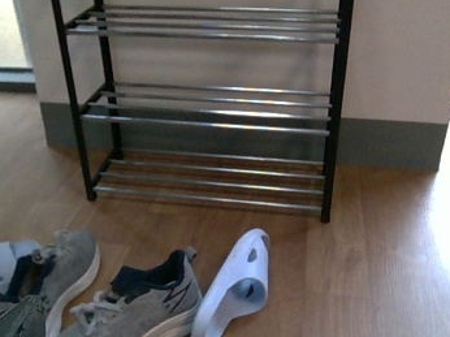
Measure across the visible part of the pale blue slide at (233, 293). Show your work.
Physical size ≈ 8.4 cm
Endpoints: (213, 281), (259, 309)
Size in the image = √((259 - 213)² + (309 - 281)²) = 54 px
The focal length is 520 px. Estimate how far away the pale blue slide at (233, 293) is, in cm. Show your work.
Distance from the camera = focal length × physical size / size in the image = 520 × 8.4 / 54 = 80.9 cm
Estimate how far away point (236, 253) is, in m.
0.846
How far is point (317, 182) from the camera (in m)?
1.151
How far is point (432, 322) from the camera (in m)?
0.793
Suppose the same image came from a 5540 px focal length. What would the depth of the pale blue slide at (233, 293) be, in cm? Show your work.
Distance from the camera = focal length × physical size / size in the image = 5540 × 8.4 / 54 = 861.8 cm
